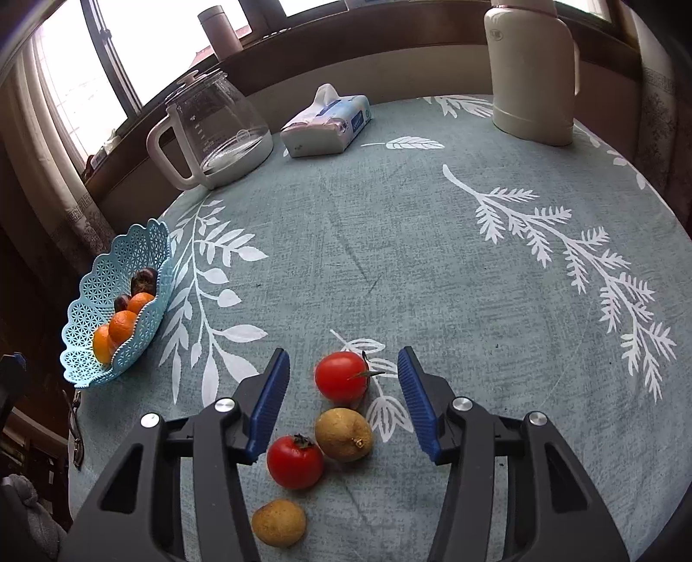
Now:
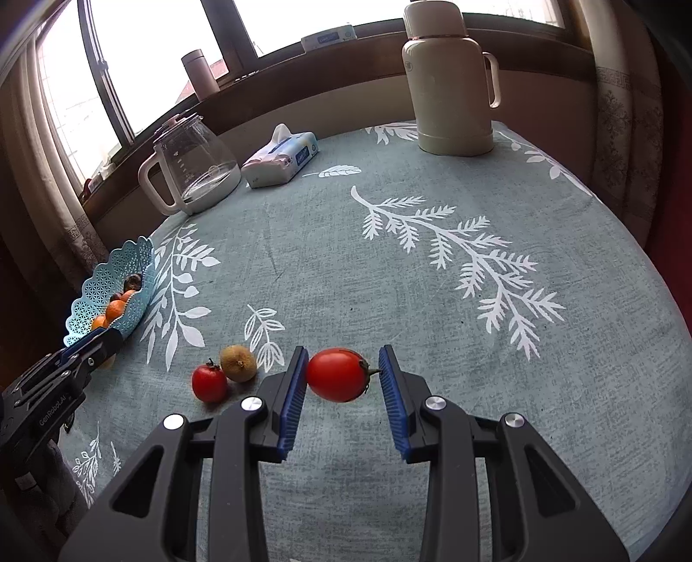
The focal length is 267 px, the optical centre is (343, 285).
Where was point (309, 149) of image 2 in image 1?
[364, 114]
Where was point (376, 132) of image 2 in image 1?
[438, 102]
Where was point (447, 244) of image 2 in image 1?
[579, 260]
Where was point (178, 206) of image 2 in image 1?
[197, 179]
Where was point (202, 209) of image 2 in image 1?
[227, 182]
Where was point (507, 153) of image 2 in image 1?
[590, 149]
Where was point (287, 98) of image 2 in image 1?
[326, 58]
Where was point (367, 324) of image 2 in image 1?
[521, 368]
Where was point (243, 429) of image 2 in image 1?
on the gripper
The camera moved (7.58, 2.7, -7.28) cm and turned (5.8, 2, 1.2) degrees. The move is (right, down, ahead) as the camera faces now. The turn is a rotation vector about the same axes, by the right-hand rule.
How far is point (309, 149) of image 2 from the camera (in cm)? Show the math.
Match in image 1: (364, 114)
Lens distortion: too large to triangulate
Depth: about 44.5 cm
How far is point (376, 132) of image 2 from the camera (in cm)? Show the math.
Match in image 1: (438, 102)
Lens distortion: too large to triangulate
Depth: about 45.5 cm
